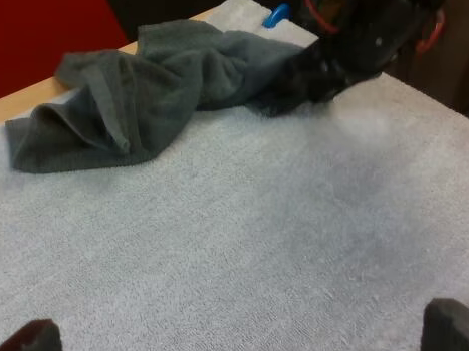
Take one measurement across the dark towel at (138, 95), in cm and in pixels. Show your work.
Actual size ≈ 28.8 cm
Opposite edges: (9, 142), (285, 43)
Apparent size = √((285 − 9)² + (142 − 43)²) = 293 px
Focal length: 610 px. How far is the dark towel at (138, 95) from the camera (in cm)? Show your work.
Distance = focal length × actual size ÷ apparent size = 610 × 28.8 ÷ 293 = 60.0 cm
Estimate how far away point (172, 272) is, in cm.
46.9
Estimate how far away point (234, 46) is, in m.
0.629
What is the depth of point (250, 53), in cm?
61.7
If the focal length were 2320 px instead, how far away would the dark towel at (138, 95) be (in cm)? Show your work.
Distance = focal length × actual size ÷ apparent size = 2320 × 28.8 ÷ 293 = 228.0 cm
